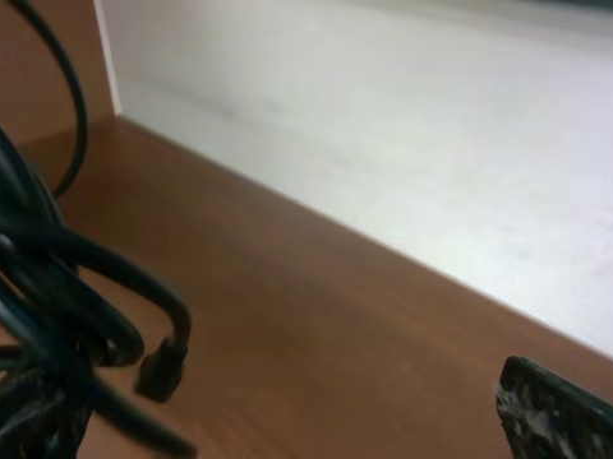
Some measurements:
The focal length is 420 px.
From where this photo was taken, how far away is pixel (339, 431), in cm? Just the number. 45.9
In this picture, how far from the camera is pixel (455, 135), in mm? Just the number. 563
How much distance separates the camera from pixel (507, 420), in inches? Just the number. 3.6
